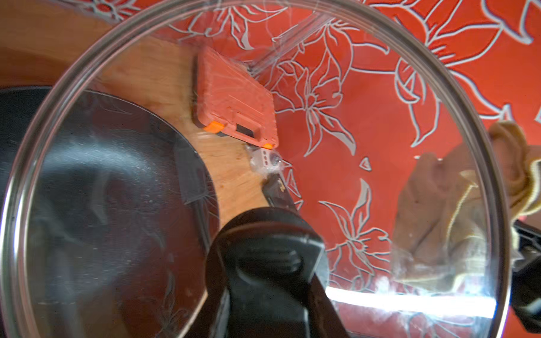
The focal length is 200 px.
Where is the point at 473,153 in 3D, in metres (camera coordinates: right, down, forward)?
(0.131, -0.010, 0.130)

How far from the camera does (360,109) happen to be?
23.85 inches

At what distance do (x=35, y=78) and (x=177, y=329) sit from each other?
37.2 cm

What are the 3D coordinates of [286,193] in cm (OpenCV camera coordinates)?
(5.3, 7.5, 66.1)

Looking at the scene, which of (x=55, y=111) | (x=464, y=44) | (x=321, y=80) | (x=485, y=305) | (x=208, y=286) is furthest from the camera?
(x=321, y=80)

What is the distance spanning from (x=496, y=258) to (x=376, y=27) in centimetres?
15.8

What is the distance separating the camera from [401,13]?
508mm

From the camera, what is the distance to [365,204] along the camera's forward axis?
0.65 m

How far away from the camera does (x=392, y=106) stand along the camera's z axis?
55.9 cm

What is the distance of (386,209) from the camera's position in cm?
61.9

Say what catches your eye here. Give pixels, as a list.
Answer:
- glass [134,206]

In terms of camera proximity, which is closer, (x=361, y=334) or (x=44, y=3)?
(x=44, y=3)

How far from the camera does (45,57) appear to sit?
0.28m

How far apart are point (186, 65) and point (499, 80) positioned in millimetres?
727

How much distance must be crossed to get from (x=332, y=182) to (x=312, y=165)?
90 millimetres

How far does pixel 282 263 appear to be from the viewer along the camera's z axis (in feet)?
0.26

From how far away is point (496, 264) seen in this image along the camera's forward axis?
5.20 inches
